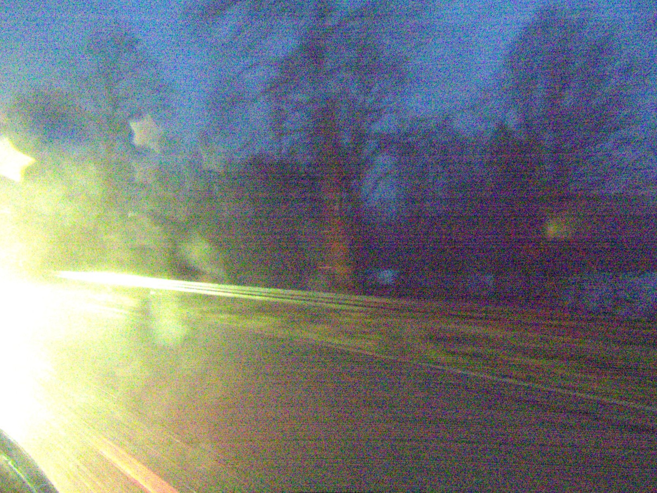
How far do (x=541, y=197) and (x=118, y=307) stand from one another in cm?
3164

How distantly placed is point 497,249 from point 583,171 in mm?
20750

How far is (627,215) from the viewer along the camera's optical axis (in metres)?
36.3

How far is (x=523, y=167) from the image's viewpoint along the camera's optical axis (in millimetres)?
33752

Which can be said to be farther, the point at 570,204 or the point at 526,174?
the point at 526,174

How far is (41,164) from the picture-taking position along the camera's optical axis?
2152 inches

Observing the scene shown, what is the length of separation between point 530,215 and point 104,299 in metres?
32.0

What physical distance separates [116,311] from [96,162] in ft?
82.0

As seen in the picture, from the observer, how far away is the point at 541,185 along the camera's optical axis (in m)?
32.5

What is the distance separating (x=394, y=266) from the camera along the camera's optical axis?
170 ft

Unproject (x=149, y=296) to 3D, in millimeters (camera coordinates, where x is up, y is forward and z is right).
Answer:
(-1644, 13894, -6011)

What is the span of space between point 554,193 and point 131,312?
3136cm

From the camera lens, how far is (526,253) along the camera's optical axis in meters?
36.9

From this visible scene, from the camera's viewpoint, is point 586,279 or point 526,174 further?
point 586,279

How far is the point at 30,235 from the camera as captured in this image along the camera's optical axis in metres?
54.3

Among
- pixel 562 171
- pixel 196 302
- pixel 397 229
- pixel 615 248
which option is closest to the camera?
pixel 196 302

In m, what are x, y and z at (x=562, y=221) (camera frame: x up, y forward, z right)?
(1.82, 29.95, 17.31)

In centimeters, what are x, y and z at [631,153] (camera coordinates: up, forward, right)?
(655, 2940, 2208)

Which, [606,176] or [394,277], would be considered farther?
[394,277]

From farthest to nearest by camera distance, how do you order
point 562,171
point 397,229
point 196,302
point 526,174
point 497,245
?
point 497,245 → point 397,229 → point 526,174 → point 562,171 → point 196,302

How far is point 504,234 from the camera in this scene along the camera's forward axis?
137ft

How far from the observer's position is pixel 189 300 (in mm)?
12803

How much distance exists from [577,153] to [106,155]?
113 ft
